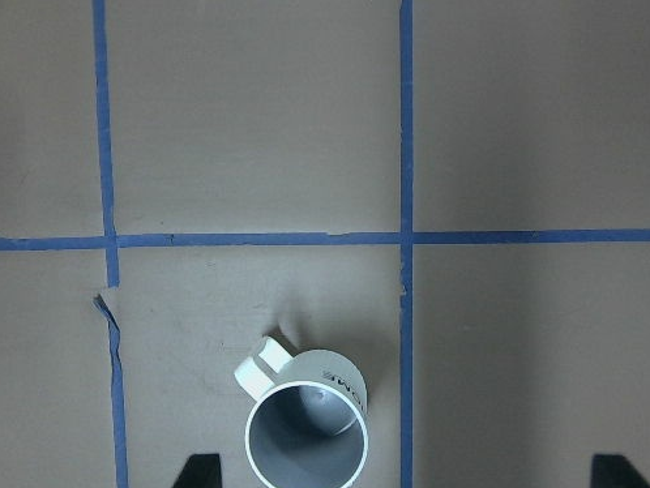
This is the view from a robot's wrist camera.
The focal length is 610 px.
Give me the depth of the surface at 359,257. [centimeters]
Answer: 49
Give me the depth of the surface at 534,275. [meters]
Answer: 0.48
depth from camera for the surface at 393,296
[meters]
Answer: 0.49
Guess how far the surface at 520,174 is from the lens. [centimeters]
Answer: 47
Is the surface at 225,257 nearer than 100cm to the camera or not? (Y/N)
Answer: Y
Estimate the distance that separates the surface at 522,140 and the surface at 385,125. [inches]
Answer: 4
